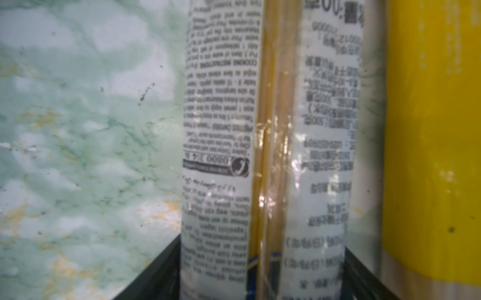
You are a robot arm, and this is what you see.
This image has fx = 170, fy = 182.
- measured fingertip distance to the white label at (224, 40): 4 inches
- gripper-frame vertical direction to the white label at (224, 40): up
